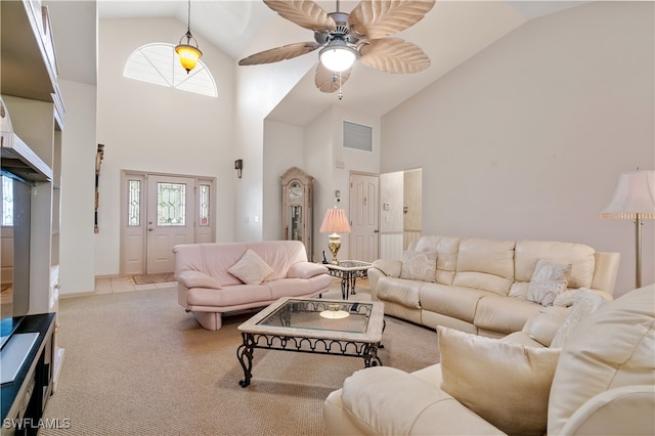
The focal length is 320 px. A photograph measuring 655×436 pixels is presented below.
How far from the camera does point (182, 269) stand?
3.37 metres

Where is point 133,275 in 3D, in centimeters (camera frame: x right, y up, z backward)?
(-355, -106, -578)

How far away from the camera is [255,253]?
3.76 meters

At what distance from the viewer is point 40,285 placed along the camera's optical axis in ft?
6.38

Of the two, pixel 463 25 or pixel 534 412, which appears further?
pixel 463 25

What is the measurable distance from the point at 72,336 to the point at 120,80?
464 centimetres

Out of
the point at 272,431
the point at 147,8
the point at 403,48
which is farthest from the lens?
the point at 147,8

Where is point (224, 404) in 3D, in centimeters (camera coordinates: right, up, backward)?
(-61, -111, -188)

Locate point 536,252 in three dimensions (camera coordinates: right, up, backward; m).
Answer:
(1.99, -0.33, -3.00)

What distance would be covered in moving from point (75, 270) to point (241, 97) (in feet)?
13.6

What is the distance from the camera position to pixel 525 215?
13.2ft

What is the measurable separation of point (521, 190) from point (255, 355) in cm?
374

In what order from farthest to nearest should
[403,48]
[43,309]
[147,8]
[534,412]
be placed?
1. [147,8]
2. [403,48]
3. [43,309]
4. [534,412]

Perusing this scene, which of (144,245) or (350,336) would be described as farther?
(144,245)

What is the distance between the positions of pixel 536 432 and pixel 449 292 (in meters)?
2.15

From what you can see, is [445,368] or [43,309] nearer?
[445,368]

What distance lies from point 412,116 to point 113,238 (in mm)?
5704

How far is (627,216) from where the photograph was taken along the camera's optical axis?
7.82 feet

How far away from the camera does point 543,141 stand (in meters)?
3.90

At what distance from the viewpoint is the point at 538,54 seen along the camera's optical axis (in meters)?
3.95

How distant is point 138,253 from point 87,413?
4681 mm

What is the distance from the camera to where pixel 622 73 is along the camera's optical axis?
336 cm

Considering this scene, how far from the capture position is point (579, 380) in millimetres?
717
